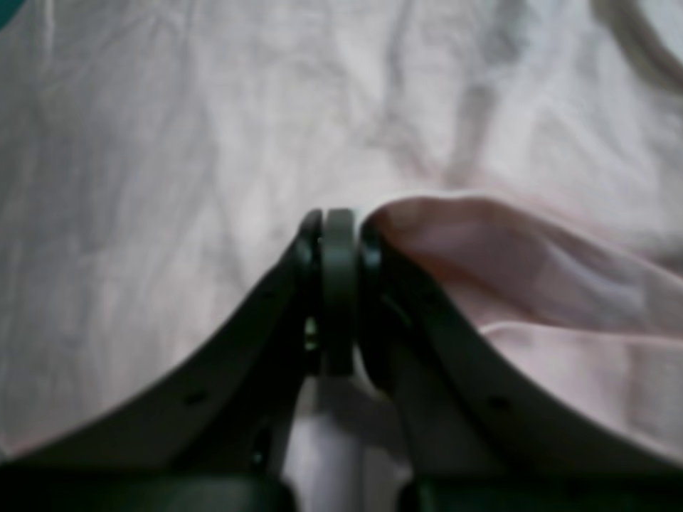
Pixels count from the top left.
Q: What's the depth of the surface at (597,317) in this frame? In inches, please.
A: 4
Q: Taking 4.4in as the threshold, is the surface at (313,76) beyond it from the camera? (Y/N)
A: Y
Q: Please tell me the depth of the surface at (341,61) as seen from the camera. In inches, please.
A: 7
